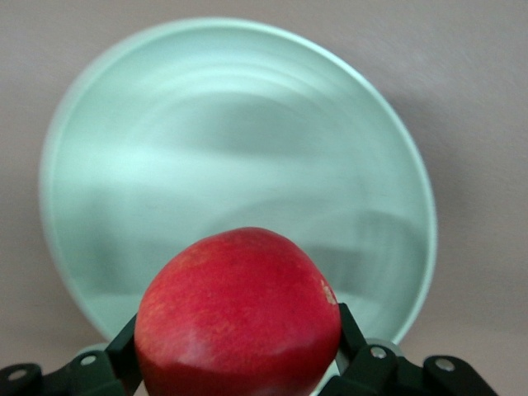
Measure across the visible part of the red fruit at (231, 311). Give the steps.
Physical size ≈ 7.6 cm
Opposite edges: (138, 311), (338, 311)
Apparent size = 338 - 138 = 200 px
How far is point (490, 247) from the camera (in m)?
0.174
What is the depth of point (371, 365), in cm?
10.1
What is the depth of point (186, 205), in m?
0.202
